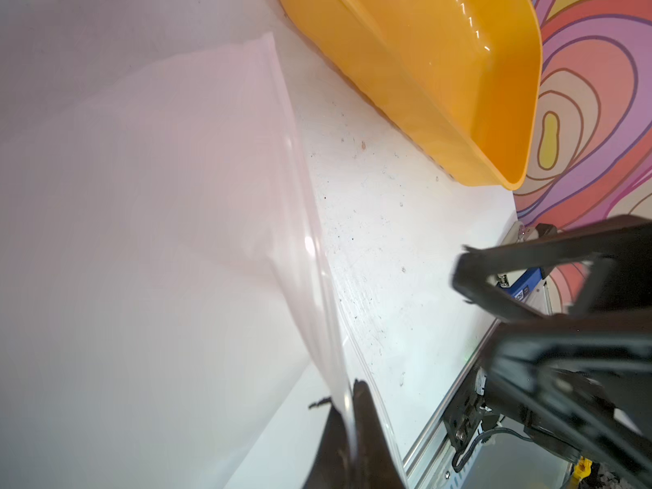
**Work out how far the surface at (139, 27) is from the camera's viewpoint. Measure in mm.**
172 millimeters

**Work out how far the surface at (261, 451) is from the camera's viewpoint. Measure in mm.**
218 millimeters

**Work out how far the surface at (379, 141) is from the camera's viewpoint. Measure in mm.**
284 millimeters

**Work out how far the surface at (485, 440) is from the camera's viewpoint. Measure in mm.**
411 millimeters

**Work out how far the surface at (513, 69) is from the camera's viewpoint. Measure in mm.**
366 millimeters

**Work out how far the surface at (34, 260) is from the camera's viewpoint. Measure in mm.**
151 millimeters

